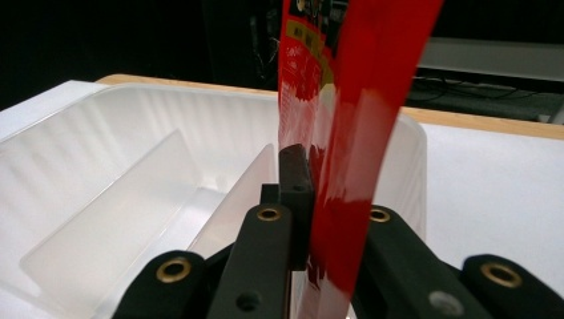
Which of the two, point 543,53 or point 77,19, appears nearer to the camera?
point 77,19

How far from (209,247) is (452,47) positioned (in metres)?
1.580

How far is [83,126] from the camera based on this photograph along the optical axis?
0.214 metres

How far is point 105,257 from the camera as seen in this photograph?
0.178m

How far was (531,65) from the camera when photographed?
128.9cm

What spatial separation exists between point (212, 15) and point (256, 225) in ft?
4.608

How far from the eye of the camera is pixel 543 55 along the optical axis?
124.9 cm

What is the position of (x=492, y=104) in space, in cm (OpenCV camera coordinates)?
(120.6, -31.4, 163.7)

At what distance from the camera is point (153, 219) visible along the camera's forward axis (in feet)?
0.696

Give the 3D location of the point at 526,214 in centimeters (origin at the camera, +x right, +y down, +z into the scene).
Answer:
(17.8, 4.0, 20.9)

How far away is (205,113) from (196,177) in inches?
2.51

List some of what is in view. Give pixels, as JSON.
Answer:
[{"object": "packet", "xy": [346, 173]}]

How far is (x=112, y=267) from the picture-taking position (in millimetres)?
183

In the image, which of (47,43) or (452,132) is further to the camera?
(47,43)

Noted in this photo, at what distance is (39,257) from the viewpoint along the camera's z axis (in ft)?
0.469

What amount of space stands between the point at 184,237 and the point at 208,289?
170 millimetres

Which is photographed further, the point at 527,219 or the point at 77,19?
the point at 77,19

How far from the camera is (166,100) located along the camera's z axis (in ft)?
0.735
